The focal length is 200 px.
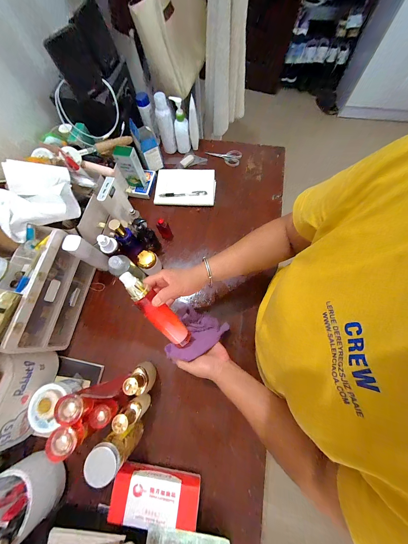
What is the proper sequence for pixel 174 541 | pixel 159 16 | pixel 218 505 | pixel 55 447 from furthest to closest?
pixel 159 16
pixel 218 505
pixel 174 541
pixel 55 447

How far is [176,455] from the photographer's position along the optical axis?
47.1cm

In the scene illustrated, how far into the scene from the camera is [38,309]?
0.450 metres

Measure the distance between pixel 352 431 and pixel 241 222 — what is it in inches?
22.89

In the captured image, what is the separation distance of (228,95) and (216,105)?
70mm

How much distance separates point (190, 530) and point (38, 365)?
1.515 ft

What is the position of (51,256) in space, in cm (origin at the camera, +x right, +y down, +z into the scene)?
(-34.0, -3.4, 45.2)

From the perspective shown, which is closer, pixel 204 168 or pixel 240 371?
pixel 240 371

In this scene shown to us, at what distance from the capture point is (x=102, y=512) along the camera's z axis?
0.446 metres

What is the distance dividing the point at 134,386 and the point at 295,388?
0.300 meters

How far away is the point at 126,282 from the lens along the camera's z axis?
34.4 cm

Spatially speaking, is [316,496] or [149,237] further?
[149,237]

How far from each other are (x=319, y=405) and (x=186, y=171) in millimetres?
726

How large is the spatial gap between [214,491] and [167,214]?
28.20 inches

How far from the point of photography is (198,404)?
1.717ft

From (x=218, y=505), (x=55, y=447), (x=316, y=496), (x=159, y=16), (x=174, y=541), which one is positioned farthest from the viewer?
(x=159, y=16)

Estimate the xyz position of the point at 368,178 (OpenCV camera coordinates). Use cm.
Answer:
(17.4, -9.9, 21.5)

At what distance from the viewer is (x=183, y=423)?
1.647 ft

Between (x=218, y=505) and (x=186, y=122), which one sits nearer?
(x=218, y=505)

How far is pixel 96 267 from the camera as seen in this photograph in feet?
1.904

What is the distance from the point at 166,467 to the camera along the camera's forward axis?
0.452 m

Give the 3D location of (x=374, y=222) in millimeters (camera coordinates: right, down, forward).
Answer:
(172, -50, 205)

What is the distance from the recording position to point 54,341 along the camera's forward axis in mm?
503
